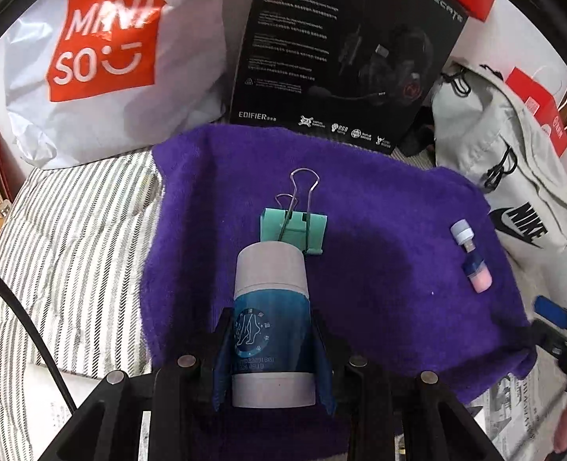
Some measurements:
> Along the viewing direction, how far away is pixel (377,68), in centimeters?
roughly 19.3 centimeters
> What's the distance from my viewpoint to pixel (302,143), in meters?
roughly 0.187 meters
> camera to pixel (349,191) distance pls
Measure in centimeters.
roughly 20.7 centimeters
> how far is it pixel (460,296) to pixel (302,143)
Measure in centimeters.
roughly 20.0 centimeters
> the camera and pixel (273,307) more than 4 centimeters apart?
yes
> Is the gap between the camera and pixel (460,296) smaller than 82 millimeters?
no
